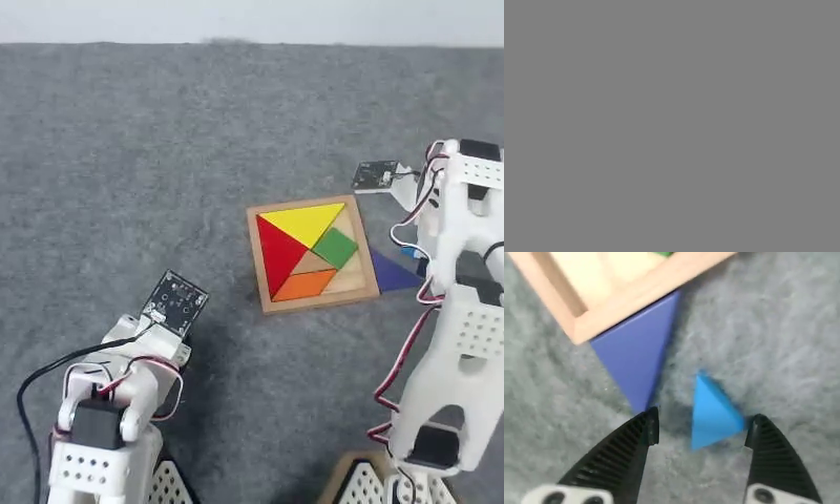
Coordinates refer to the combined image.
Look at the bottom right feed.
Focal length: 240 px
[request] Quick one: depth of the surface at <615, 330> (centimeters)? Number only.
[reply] 10.6
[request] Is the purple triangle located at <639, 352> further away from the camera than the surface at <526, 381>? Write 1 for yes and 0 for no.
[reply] 0
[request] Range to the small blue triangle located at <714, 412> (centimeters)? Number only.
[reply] 11.5
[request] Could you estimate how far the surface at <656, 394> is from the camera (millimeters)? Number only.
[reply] 125
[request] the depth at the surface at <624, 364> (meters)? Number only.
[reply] 0.115
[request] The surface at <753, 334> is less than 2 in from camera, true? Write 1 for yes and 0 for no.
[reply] 0
